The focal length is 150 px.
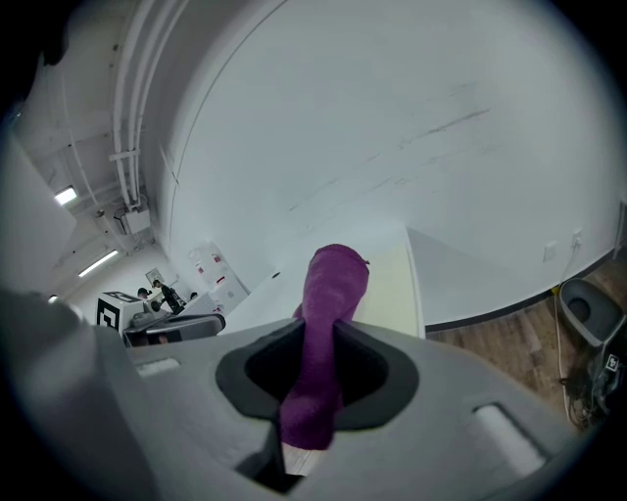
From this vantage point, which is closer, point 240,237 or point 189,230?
point 240,237

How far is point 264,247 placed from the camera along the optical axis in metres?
1.06

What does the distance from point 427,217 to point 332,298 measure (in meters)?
0.65

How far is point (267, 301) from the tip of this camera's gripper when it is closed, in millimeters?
634

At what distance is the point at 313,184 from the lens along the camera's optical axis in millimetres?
689

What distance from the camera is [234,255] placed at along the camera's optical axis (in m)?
1.33

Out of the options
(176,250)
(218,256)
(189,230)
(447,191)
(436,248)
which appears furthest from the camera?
(176,250)

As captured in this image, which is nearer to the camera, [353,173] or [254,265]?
[353,173]

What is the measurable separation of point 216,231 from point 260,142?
100.5cm

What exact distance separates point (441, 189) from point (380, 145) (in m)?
0.30

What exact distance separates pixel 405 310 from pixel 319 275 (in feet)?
0.60

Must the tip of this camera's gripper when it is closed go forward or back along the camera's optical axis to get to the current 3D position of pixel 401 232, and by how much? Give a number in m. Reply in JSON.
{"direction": "forward", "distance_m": 0.456}

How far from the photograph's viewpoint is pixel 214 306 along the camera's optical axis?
239.4cm

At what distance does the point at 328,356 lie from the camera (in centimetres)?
9.3

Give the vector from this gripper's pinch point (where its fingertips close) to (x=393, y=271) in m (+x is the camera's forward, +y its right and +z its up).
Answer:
(0.198, 0.182, 0.002)

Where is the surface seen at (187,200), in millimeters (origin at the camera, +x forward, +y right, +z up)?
(1357, -1465, 563)

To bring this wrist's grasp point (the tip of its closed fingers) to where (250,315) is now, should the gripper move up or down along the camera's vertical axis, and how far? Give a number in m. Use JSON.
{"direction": "down", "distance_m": 0.258}

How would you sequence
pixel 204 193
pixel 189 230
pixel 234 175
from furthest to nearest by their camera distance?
1. pixel 189 230
2. pixel 204 193
3. pixel 234 175

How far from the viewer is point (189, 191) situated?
4.143 ft

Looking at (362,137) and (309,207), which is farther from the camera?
(309,207)

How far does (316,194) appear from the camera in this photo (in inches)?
27.76

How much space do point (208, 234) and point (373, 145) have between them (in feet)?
5.58

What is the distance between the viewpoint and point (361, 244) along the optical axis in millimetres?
672

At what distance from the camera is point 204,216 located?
4.295 feet

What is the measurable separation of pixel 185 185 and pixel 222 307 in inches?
55.83

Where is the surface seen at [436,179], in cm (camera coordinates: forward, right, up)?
(45.0, 47.5, 27.1)

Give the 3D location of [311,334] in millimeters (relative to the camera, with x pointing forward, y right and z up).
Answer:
(96, -2, -61)
